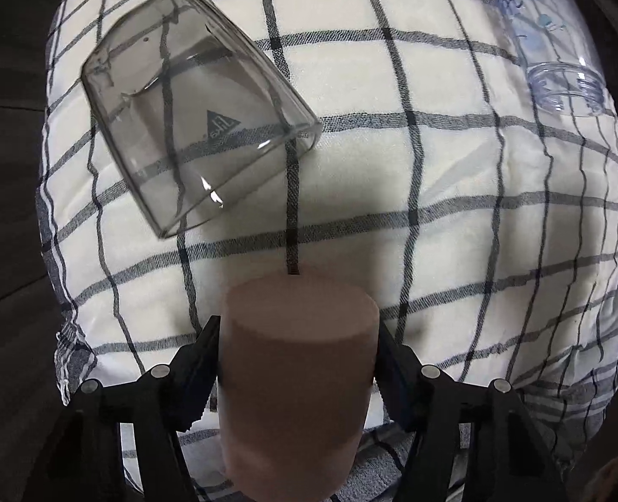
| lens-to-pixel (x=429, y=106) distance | 11.1 cm. |
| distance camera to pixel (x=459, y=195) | 12.2 cm. |
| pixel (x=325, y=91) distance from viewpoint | 11.1 cm. |
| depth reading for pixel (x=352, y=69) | 10.8 cm. |
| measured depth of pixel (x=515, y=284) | 13.4 cm. |
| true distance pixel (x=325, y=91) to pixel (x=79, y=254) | 18.5 cm. |
